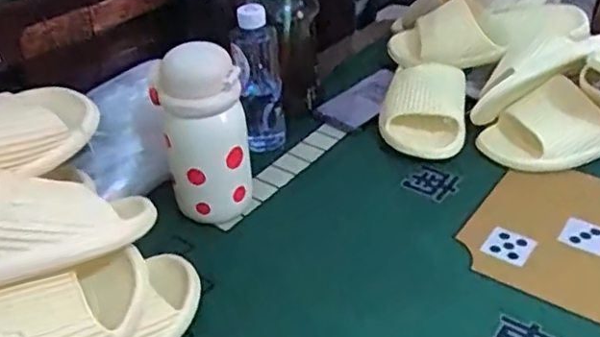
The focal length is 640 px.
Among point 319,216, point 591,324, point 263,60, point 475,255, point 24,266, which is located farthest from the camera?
point 263,60

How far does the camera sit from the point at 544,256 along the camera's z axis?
63.8cm

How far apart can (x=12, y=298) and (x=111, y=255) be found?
0.253 ft

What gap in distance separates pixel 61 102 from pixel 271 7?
0.319 m

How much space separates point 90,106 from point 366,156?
1.154 ft

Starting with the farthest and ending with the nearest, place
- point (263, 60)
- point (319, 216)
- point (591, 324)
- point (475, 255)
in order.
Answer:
1. point (263, 60)
2. point (319, 216)
3. point (475, 255)
4. point (591, 324)

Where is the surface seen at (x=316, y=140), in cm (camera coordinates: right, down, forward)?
(2.2, -3.7, 85.0)

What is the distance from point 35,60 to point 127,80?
0.127m

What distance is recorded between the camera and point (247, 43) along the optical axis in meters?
0.771

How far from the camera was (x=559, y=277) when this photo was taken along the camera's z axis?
2.021ft

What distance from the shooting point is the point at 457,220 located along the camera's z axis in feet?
2.283

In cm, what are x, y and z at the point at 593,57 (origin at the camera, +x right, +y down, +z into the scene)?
(34.3, -13.0, 74.4)

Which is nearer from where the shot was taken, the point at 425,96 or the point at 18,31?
the point at 18,31

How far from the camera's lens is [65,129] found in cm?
56.0

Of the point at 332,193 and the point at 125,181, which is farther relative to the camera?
the point at 332,193

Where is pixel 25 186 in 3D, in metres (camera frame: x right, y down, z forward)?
(-0.216, 0.014, 0.499)

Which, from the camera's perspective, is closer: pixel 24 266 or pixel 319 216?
pixel 24 266

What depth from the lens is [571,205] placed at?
697mm

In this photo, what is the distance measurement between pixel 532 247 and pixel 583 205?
9.6cm

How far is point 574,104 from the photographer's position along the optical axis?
2.490 feet

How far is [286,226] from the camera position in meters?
0.706

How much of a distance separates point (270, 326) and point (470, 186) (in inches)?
12.06

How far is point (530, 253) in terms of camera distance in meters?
0.643
